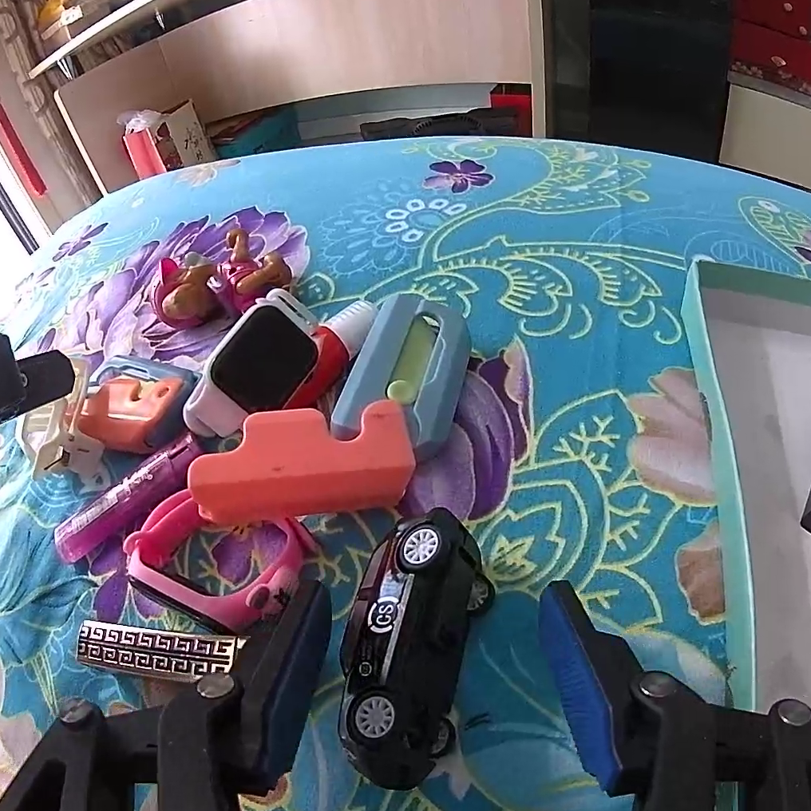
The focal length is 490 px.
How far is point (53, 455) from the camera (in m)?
0.17
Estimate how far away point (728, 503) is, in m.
0.13
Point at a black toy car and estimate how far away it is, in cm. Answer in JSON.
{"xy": [421, 589], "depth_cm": 11.6}
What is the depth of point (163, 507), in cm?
15.6
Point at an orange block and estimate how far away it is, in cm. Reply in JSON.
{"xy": [288, 467], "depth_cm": 13.9}
